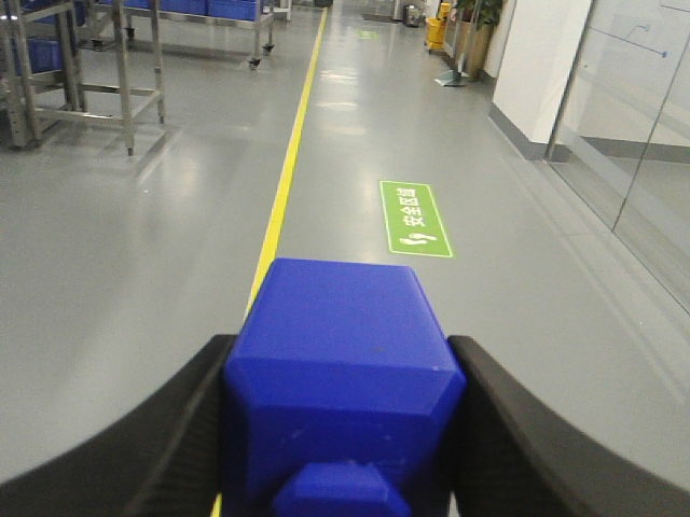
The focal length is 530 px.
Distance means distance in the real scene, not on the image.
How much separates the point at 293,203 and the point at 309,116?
1.38 metres

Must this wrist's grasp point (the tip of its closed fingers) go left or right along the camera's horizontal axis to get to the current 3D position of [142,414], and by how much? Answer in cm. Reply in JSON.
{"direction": "left", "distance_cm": 3.1}

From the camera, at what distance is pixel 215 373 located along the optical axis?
0.317ft

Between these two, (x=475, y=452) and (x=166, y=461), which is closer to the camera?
(x=166, y=461)

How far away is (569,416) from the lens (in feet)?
4.89

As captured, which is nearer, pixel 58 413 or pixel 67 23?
pixel 58 413

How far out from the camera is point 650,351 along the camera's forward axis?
1.79 metres

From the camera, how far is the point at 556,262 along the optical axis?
225.8cm

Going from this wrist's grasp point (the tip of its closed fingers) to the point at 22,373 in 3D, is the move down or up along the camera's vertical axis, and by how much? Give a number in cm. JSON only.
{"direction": "down", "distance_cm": 31.7}

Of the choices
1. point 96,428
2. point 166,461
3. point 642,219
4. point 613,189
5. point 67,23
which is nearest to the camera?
point 166,461

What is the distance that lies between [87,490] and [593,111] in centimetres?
319.6

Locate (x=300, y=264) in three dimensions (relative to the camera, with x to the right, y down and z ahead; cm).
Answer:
(-1.3, 0.6, 14.5)

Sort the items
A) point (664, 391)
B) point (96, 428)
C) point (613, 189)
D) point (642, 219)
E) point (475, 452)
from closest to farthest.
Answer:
point (475, 452), point (96, 428), point (664, 391), point (642, 219), point (613, 189)

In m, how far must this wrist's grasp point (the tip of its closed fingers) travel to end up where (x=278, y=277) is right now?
0.03

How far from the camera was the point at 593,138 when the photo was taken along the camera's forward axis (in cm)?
284.2

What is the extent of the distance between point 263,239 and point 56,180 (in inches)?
41.58

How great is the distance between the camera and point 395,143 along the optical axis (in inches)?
133.06

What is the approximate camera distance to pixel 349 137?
341.1cm

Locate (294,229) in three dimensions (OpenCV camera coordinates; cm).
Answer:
(-21.9, -4.8, 226.4)

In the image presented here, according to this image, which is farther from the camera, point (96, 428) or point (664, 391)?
point (664, 391)

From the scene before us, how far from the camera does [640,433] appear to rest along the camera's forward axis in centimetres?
146.2

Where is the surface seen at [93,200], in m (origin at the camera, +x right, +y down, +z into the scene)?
(-1.085, -0.173, 2.299)

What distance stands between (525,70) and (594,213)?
1.26 meters

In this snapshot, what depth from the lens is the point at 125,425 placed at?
7.9 cm

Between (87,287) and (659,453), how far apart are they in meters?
1.75

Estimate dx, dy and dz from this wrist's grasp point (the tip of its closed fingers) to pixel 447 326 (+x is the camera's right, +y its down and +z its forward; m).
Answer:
(0.339, 0.258, 1.665)

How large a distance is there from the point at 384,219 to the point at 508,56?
2114mm
